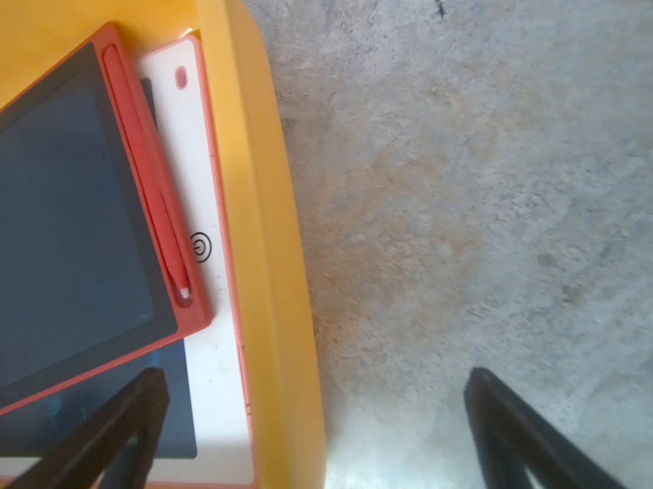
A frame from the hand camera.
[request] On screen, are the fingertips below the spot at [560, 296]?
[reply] Yes.
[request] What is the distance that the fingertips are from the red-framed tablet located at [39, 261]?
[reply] About 157 millimetres.
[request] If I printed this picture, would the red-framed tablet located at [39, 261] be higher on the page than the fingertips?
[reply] Yes.
